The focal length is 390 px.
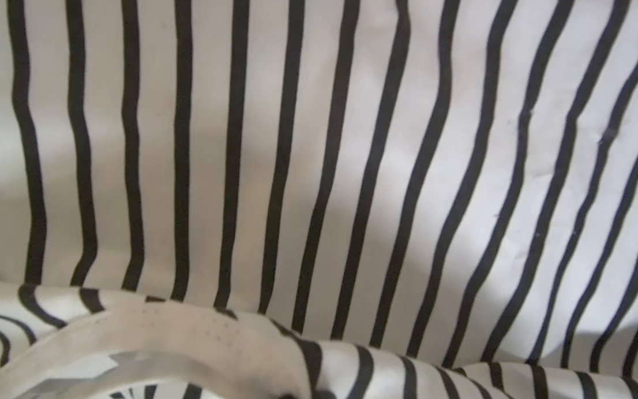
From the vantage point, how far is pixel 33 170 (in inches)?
5.62

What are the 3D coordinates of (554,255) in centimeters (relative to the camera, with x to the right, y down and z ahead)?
(10.1, 2.2, 16.9)

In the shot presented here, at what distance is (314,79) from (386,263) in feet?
0.255

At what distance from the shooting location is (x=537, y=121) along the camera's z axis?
150 mm

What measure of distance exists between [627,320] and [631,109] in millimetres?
93

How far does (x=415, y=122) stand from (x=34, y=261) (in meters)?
0.159

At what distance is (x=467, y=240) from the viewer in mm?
165

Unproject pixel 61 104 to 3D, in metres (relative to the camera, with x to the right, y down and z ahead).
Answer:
(-0.093, -0.032, 0.136)

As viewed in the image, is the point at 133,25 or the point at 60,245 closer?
the point at 133,25

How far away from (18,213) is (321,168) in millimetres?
119

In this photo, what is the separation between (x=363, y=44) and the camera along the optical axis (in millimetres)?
137

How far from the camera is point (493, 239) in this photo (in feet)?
0.542

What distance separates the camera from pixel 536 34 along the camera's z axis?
140 mm

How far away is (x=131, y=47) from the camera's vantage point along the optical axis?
0.431ft

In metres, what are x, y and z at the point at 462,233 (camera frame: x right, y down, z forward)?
(0.060, 0.013, 0.164)

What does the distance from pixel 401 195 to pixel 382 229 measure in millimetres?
16

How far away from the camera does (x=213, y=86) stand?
0.451ft

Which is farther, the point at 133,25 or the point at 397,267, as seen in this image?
the point at 397,267

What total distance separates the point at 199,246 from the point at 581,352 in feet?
0.598

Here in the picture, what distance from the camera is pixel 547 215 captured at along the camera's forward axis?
0.533ft

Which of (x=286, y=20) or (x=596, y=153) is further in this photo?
(x=596, y=153)
